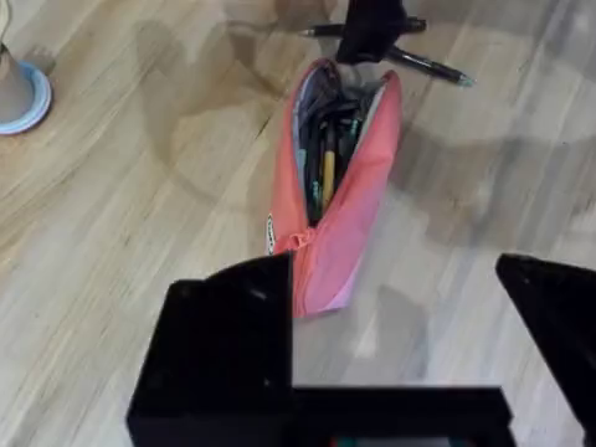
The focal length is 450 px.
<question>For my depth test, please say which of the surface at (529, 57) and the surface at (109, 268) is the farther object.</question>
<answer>the surface at (529, 57)</answer>
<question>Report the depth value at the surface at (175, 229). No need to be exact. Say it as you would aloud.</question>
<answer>forty-three centimetres</answer>
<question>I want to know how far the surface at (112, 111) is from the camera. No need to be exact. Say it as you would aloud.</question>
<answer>forty-six centimetres</answer>
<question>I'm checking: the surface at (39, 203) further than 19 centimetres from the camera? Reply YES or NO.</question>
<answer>YES</answer>
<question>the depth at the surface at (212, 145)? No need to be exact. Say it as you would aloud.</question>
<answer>forty-six centimetres</answer>
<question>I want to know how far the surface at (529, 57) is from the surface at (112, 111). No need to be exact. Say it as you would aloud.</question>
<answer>forty-six centimetres</answer>
